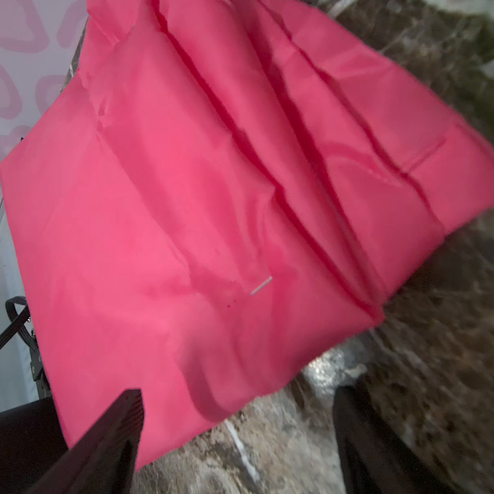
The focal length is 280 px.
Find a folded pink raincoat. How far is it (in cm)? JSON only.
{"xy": [203, 192], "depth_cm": 10.5}
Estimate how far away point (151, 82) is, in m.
0.126
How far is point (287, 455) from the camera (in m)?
0.117
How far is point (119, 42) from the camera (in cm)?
16.6
